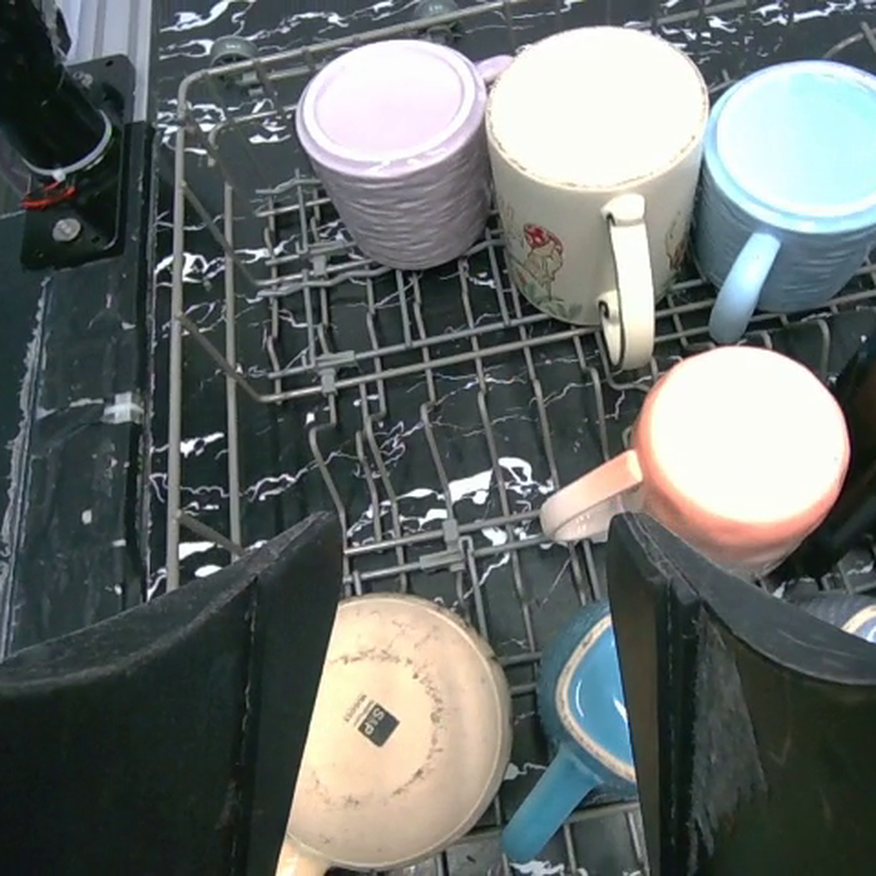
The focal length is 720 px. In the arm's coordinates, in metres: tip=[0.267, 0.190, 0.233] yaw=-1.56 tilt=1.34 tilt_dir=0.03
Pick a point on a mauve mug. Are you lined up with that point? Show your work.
Mauve mug: at (393, 114)
Going straight down, the gripper lands at: (537, 679)
Gap right in the image ~ -0.060 m
Gap up in the image ~ 0.266 m
Image right, in the arm's axes = (cos(yaw), sin(yaw)) = (cos(-1.56), sin(-1.56)) = (0.011, -1.000)
Image up, in the arm's axes = (-sin(yaw), cos(yaw)) = (1.000, 0.011)
Move = gap right * image right + gap up * image up = -0.060 * (0.011, -1.000) + 0.266 * (1.000, 0.011) = (0.265, 0.063) m
New position = tip + move = (0.267, 0.190) + (0.265, 0.063) = (0.532, 0.253) m
Length of the move = sqrt(0.265**2 + 0.063**2) = 0.272 m
Lined up (within 0.02 m)? 0.272 >= 0.02, so no
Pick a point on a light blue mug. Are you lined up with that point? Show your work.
Light blue mug: at (579, 685)
Going straight down, the gripper lands at: (537, 679)
Gap right in the image ~ 0.020 m
Gap up in the image ~ -0.018 m
Image right, in the arm's axes = (cos(yaw), sin(yaw)) = (cos(-1.56), sin(-1.56)) = (0.011, -1.000)
Image up, in the arm's axes = (-sin(yaw), cos(yaw)) = (1.000, 0.011)
Move = gap right * image right + gap up * image up = 0.020 * (0.011, -1.000) + (-0.018) * (1.000, 0.011) = (-0.018, -0.020) m
New position = tip + move = (0.267, 0.190) + (-0.018, -0.020) = (0.249, 0.170) m
Length of the move = sqrt((-0.018)**2 + (-0.020)**2) = 0.027 m
Lined up (within 0.02 m)? 0.027 >= 0.02, so no
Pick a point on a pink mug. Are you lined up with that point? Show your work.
Pink mug: at (738, 460)
Going straight down, the gripper lands at: (537, 679)
Gap right in the image ~ 0.084 m
Gap up in the image ~ 0.062 m
Image right, in the arm's axes = (cos(yaw), sin(yaw)) = (cos(-1.56), sin(-1.56)) = (0.011, -1.000)
Image up, in the arm's axes = (-sin(yaw), cos(yaw)) = (1.000, 0.011)
Move = gap right * image right + gap up * image up = 0.084 * (0.011, -1.000) + 0.062 * (1.000, 0.011) = (0.063, -0.083) m
New position = tip + move = (0.267, 0.190) + (0.063, -0.083) = (0.330, 0.107) m
Length of the move = sqrt(0.063**2 + (-0.083)**2) = 0.104 m
Lined up (within 0.02 m)? 0.104 >= 0.02, so no
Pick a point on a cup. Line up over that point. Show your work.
Cup: at (599, 108)
Going straight down, the gripper lands at: (537, 679)
Gap right in the image ~ 0.042 m
Gap up in the image ~ 0.226 m
Image right, in the arm's axes = (cos(yaw), sin(yaw)) = (cos(-1.56), sin(-1.56)) = (0.011, -1.000)
Image up, in the arm's axes = (-sin(yaw), cos(yaw)) = (1.000, 0.011)
Move = gap right * image right + gap up * image up = 0.042 * (0.011, -1.000) + 0.226 * (1.000, 0.011) = (0.226, -0.040) m
New position = tip + move = (0.267, 0.190) + (0.226, -0.040) = (0.493, 0.150) m
Length of the move = sqrt(0.226**2 + (-0.040)**2) = 0.230 m
Lined up before moving (within 0.02 m)? 0.230 >= 0.02, so no
